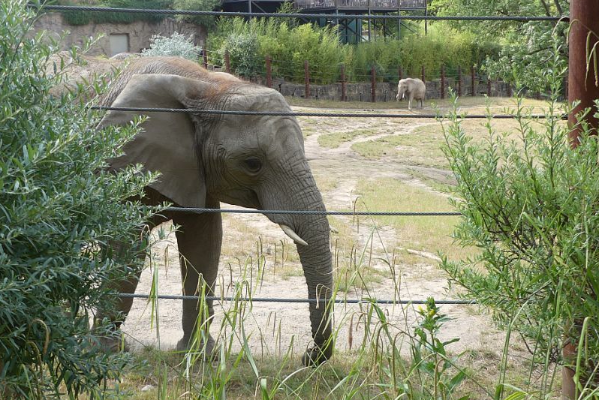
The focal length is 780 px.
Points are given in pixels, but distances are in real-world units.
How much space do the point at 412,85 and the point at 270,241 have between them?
59.7 feet

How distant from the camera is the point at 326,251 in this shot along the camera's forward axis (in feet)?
14.8

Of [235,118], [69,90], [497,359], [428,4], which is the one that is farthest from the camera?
[428,4]

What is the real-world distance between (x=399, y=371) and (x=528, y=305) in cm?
95

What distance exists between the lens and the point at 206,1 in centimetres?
3930

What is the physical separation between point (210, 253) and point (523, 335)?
3107 millimetres

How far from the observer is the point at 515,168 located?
231cm

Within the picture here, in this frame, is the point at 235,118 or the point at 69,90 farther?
the point at 235,118

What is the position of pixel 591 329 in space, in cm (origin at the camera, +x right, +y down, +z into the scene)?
(81, 36, 220)

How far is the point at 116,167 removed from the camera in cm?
464

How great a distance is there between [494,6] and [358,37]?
17955 mm

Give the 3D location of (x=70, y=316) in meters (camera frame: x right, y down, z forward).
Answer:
(-0.57, 0.29, 1.91)

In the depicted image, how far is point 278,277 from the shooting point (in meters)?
7.64

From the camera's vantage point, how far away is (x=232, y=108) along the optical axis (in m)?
4.61

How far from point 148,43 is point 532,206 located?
121ft

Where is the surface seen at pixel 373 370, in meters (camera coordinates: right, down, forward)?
(0.18, 0.42, 1.93)

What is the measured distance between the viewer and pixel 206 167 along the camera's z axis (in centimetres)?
472

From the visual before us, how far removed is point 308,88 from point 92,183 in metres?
24.4

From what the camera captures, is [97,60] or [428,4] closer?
[97,60]

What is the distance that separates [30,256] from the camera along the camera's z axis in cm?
180

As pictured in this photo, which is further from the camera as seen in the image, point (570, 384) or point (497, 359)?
point (497, 359)

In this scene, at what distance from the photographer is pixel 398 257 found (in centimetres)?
876

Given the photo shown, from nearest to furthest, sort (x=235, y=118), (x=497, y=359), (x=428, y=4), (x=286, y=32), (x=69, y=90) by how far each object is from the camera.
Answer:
1. (x=69, y=90)
2. (x=235, y=118)
3. (x=497, y=359)
4. (x=286, y=32)
5. (x=428, y=4)
